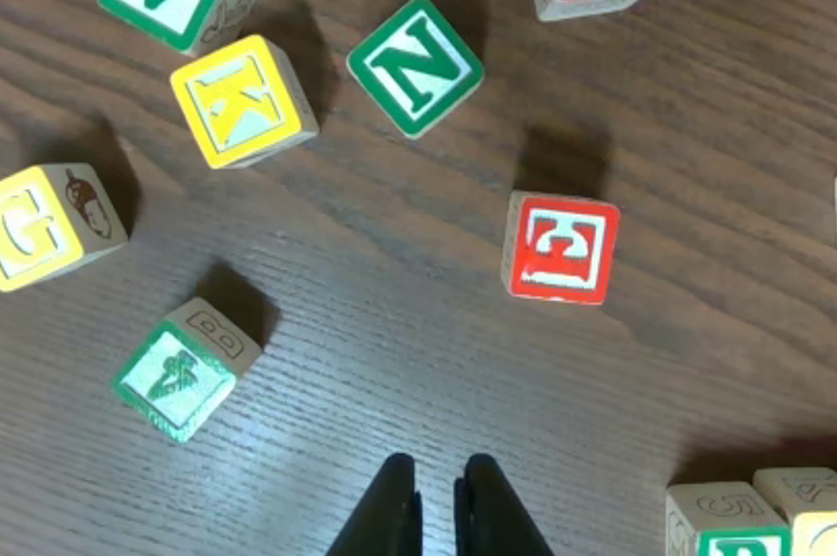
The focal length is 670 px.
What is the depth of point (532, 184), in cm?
22.5
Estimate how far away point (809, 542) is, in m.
0.211
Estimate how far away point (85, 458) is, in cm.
24.1
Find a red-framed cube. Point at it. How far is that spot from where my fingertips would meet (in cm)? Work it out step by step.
Where the fingertips would meet: pixel (424, 493), depth ≈ 9.5 cm
Red-framed cube: pixel (561, 233), depth ≈ 19.7 cm
Ahead = object depth − fingertip depth = 19.7 − 9.5 = 10.2 cm
Right of the fingertips ≈ 3.9 cm
Down from the fingertips ≈ -4.0 cm
Distance = √(ahead² + right² + down²) = √(10.2² + 3.9² + (-4.0)²) = 11.6 cm
